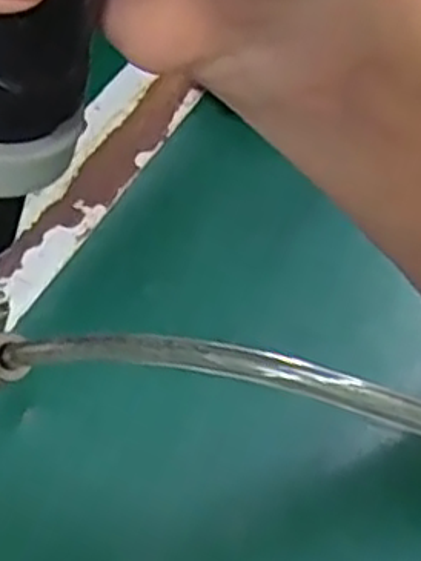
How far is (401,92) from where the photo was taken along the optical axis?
0.182 metres

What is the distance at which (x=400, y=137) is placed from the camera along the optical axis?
195 mm

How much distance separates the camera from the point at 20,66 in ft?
0.511

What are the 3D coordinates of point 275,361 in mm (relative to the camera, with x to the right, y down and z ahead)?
(13, 16, 183)

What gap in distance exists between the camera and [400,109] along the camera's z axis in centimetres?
18.7

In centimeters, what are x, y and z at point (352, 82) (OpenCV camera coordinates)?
(2.8, -3.9, 17.5)

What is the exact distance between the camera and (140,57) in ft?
0.556

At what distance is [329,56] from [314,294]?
8.93 inches

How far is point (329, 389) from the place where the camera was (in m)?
0.180

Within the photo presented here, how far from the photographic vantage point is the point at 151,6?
15.9cm

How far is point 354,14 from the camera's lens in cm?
15.7

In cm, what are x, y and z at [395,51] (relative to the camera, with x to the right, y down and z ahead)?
(3.6, -4.4, 17.1)

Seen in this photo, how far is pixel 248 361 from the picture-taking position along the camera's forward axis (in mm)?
183
